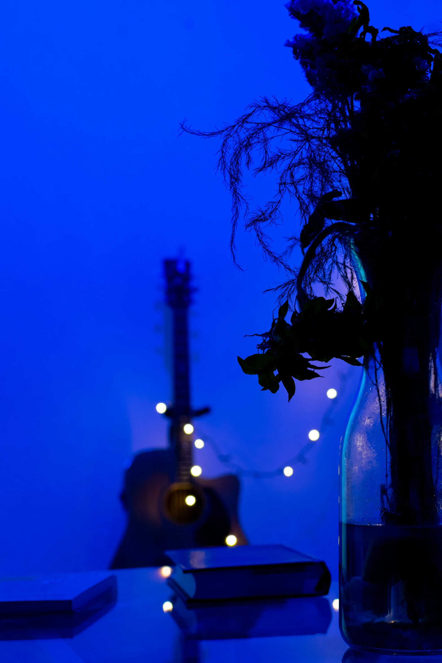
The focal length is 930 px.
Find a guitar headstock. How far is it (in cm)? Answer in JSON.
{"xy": [177, 283], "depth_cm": 239.3}
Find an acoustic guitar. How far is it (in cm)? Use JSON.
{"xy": [169, 469], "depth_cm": 236.9}
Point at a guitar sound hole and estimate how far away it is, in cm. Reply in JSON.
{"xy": [184, 503], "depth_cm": 236.6}
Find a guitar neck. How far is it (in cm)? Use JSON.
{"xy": [180, 367], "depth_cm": 236.1}
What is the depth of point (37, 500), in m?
2.374
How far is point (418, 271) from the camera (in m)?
1.341
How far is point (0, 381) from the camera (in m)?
2.374
